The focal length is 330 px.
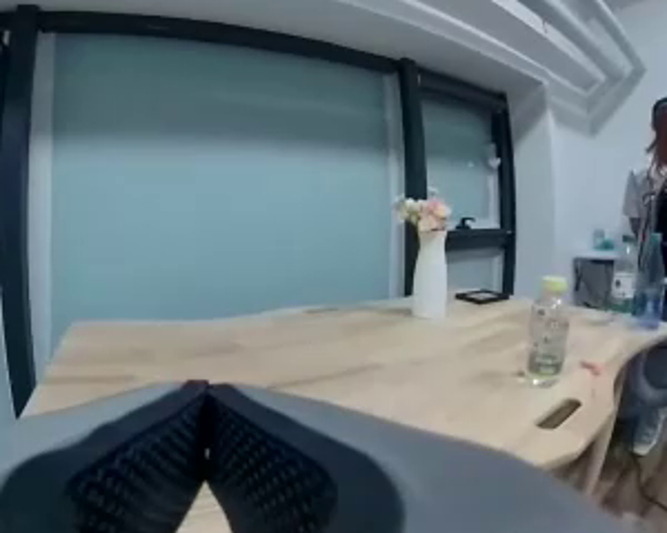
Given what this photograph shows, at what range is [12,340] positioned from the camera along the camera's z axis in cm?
82.8

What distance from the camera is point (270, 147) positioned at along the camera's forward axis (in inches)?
57.61

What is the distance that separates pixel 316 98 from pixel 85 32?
3.723ft

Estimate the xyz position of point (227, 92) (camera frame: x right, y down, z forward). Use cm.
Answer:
(-42.4, -77.5, 131.6)

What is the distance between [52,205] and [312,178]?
46.23 inches

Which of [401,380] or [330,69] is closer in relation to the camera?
[401,380]

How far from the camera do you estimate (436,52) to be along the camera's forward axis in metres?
1.77

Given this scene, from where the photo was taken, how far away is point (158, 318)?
1.24m

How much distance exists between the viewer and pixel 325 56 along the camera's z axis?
1570 mm

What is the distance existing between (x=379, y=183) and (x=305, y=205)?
488 mm

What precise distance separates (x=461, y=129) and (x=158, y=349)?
94.30 inches

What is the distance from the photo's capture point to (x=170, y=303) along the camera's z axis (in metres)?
1.26

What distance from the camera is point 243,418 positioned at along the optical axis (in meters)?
0.09

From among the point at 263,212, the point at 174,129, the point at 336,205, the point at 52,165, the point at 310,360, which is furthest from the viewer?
the point at 336,205

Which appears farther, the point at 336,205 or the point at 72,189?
the point at 336,205

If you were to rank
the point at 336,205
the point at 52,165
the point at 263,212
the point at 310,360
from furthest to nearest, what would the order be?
the point at 336,205
the point at 263,212
the point at 52,165
the point at 310,360

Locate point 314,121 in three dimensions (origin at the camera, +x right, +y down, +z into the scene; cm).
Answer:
(-6.2, -70.9, 159.4)

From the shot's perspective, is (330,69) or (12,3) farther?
(330,69)

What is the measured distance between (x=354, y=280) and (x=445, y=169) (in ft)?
3.35

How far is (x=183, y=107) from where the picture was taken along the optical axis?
1.21 metres

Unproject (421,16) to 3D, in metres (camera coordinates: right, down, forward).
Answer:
(0.524, -1.189, 1.488)

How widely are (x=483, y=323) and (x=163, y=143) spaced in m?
1.30

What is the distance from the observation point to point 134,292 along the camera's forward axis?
1171 millimetres
